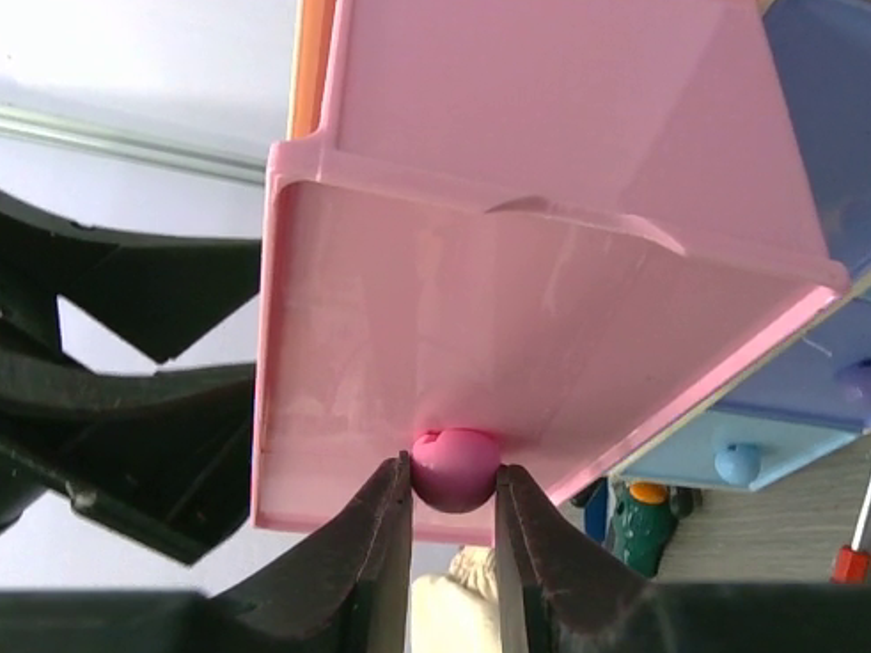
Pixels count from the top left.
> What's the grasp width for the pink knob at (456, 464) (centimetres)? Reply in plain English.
Close to 1.6 cm.
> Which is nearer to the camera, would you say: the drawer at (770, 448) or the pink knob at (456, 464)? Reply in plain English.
The pink knob.
